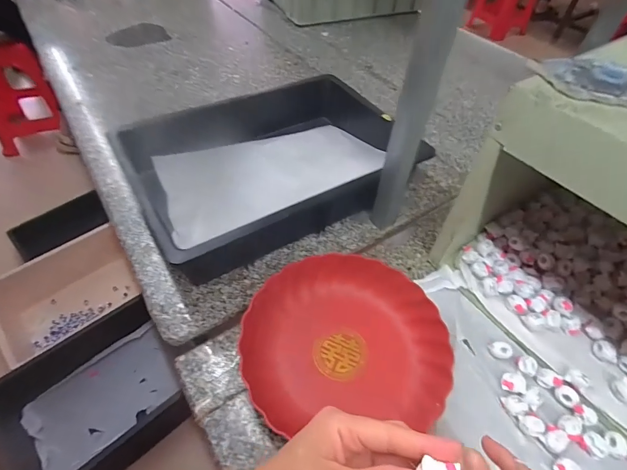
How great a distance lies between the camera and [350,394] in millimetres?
424

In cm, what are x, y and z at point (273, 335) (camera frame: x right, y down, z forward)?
(-5.0, 12.8, 45.2)

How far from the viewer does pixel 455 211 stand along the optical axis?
0.475 metres

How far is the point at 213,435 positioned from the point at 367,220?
15.18 inches

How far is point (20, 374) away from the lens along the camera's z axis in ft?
3.428

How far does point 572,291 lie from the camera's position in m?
0.504

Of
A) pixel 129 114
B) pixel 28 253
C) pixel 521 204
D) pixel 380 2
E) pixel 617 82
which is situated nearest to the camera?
pixel 617 82

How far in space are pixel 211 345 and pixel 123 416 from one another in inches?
34.92

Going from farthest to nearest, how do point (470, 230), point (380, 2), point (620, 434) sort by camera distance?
1. point (380, 2)
2. point (470, 230)
3. point (620, 434)

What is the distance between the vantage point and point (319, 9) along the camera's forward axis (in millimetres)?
1153

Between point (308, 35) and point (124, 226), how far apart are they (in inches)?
34.49

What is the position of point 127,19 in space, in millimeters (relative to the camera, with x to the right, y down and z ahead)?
(-576, -667, 1107)

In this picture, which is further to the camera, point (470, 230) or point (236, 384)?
point (470, 230)

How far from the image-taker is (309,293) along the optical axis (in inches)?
19.42

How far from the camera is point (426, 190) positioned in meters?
0.672

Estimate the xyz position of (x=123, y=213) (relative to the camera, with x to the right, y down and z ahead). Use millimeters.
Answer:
(-308, -35, 578)

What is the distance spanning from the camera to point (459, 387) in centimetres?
42.2

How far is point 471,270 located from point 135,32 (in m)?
1.137

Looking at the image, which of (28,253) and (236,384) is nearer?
(236,384)

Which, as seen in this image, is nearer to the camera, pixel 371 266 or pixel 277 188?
pixel 371 266

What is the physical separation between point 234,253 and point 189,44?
82.4 cm

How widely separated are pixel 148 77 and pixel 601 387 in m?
1.071

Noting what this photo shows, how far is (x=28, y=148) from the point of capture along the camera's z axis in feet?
6.390
